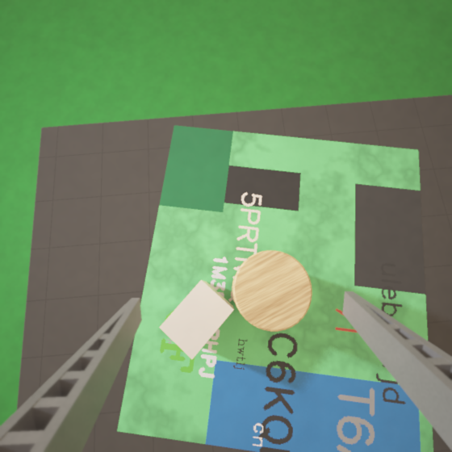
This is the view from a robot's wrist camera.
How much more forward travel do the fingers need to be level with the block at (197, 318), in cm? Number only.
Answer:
6.6
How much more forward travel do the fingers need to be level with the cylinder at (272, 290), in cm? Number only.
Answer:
4.9
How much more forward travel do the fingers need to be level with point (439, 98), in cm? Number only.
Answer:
19.3
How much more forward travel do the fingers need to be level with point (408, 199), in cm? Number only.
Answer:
14.4
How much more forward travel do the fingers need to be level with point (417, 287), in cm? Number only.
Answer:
10.8
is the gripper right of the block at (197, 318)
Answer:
Yes.
